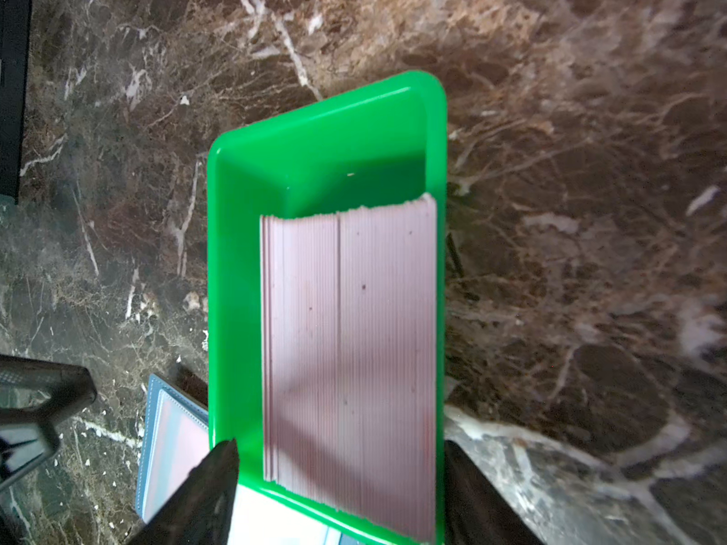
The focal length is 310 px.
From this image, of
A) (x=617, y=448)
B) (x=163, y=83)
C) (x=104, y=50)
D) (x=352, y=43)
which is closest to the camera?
(x=617, y=448)

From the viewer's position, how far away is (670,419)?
10.1cm

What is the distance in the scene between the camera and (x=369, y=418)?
0.280 ft

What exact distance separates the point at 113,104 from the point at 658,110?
0.33m

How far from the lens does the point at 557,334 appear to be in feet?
0.37

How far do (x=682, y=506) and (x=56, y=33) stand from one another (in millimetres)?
510

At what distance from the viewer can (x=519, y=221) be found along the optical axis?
11.7cm

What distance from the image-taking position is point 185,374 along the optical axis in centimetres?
19.0

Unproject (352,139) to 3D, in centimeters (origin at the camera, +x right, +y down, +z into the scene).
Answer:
(-0.5, -4.5, 11.1)

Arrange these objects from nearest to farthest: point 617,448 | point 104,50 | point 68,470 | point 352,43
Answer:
point 617,448
point 352,43
point 104,50
point 68,470

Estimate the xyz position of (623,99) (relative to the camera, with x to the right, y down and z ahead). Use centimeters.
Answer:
(8.1, -5.1, 10.7)

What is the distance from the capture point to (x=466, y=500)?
2.90 inches

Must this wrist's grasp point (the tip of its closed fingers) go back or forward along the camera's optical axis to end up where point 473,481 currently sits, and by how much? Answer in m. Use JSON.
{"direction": "back", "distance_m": 0.017}

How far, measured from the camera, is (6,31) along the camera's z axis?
28.0 cm

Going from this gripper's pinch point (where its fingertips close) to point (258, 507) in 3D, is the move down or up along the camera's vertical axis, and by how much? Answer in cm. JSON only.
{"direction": "down", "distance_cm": 6.4}

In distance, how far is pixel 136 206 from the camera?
21.4 centimetres

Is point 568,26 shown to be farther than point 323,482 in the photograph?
Yes

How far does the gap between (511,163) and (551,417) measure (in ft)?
0.28

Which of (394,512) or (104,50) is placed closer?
(394,512)

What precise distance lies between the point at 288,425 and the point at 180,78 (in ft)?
0.71

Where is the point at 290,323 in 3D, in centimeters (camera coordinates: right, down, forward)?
(-2.4, 1.5, 9.5)

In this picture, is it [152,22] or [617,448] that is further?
[152,22]

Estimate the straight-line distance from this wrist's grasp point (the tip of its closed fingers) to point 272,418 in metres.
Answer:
0.02

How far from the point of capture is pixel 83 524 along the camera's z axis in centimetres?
24.7

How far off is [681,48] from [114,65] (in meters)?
0.33

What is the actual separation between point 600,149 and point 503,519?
10.6 centimetres

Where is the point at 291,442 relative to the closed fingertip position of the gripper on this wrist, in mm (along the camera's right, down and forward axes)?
(-14, -2, 2)
